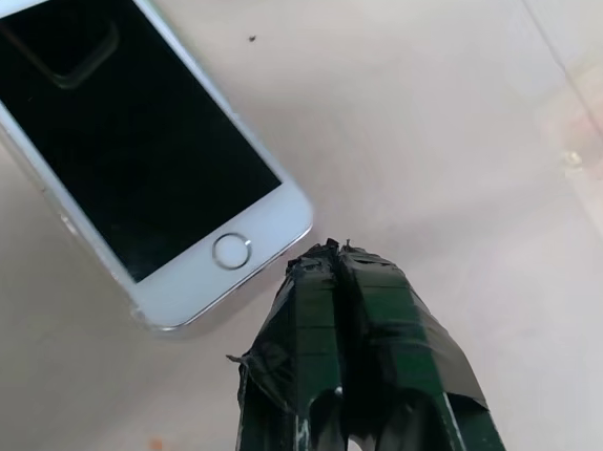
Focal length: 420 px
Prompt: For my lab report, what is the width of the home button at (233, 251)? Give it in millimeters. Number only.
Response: 11

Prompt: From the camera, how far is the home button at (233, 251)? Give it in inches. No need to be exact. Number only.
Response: 5

